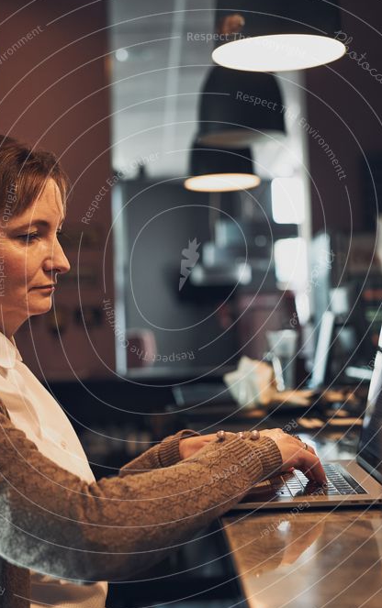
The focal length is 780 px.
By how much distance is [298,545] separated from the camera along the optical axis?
3.07 ft

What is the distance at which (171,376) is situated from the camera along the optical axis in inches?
151

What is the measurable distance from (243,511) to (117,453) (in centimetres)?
279

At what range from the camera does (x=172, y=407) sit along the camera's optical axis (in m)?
2.26

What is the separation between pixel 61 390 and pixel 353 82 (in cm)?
214

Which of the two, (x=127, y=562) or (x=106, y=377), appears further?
(x=106, y=377)

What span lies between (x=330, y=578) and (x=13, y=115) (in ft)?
11.6

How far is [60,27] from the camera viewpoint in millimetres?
3864

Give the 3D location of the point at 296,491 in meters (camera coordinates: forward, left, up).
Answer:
(1.16, -0.16, -0.28)

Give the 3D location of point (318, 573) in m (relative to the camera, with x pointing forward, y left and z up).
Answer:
(0.83, -0.13, -0.28)

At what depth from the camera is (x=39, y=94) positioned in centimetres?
398

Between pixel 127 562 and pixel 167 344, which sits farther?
pixel 167 344

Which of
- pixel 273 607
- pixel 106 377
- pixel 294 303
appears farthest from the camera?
pixel 106 377

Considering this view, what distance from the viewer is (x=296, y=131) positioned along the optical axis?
22.6 feet

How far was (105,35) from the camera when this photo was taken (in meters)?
4.04

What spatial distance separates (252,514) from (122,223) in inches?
313

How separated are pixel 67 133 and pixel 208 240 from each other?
5797 millimetres

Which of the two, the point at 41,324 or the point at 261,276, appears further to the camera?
the point at 261,276

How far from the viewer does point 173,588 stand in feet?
7.91

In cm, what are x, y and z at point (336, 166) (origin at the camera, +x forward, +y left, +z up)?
(420, -78, 74)

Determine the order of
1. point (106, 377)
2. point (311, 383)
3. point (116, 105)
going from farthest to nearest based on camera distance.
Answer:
point (116, 105), point (106, 377), point (311, 383)

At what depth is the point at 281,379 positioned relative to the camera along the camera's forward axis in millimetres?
2453

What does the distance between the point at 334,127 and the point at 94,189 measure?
1.32 metres
